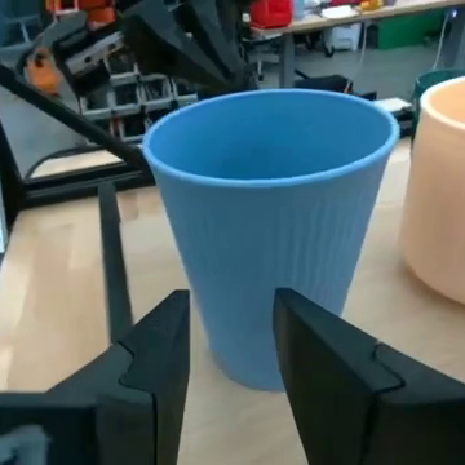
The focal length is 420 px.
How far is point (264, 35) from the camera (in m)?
2.08
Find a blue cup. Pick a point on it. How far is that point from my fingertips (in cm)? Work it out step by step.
Where the fingertips would meet: at (230, 306), depth: about 10.9 cm
Blue cup: at (268, 156), depth: about 17.5 cm
Forward = object depth - fingertip depth = 17.5 - 10.9 = 6.6 cm
Right of the fingertips: about 2.2 cm
Down from the fingertips: about -5.1 cm
Total distance = sqrt(forward^2 + right^2 + down^2) = sqrt(6.6^2 + 2.2^2 + (-5.1)^2) = 8.6 cm
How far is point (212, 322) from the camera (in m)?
0.16
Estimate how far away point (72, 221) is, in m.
0.61
